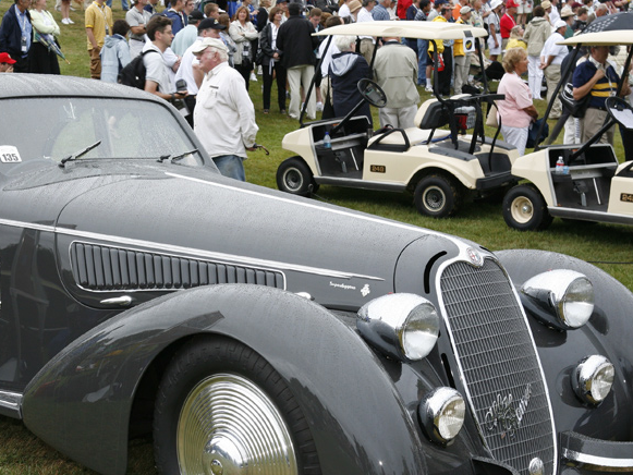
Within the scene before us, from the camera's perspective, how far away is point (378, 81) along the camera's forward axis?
12955mm

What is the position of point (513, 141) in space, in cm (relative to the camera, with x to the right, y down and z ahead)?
(243, -119, 1206)

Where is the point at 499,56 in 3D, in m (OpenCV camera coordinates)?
(4.58, -4.55, 24.60)

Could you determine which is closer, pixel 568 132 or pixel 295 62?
pixel 568 132

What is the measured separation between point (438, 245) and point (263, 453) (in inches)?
40.8

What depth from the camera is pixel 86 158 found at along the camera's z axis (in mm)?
4657

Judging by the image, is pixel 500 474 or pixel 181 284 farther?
pixel 181 284

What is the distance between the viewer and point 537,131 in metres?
13.7

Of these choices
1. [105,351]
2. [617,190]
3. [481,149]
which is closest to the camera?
[105,351]

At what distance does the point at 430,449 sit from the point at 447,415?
0.41ft

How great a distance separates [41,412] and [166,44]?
745 centimetres

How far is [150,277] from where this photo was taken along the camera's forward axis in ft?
12.9

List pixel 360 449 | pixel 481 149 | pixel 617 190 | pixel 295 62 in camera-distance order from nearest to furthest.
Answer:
pixel 360 449
pixel 617 190
pixel 481 149
pixel 295 62

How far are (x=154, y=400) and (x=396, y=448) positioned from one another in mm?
1107

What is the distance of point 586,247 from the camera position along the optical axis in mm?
9835

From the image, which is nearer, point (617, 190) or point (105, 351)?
point (105, 351)

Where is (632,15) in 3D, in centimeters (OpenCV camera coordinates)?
(349, -246, 1102)

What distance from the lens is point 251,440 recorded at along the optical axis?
3.24m

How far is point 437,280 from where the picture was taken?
3486 mm

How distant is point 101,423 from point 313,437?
980 mm

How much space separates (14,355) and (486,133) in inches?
551

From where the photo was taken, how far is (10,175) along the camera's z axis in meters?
4.41

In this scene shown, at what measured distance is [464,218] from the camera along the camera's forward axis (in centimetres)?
1116
